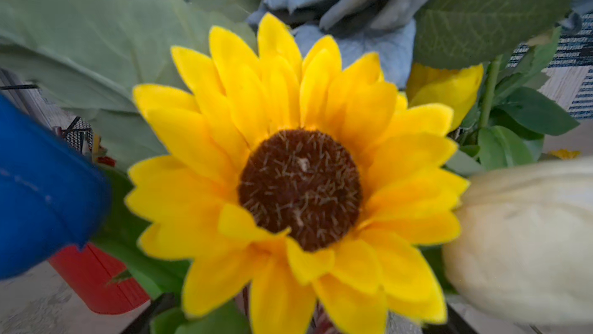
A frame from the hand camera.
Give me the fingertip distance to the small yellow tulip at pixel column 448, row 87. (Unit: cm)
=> 9.1
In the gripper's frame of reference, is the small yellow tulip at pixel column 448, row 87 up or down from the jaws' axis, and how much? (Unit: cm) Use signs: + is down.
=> -6.0
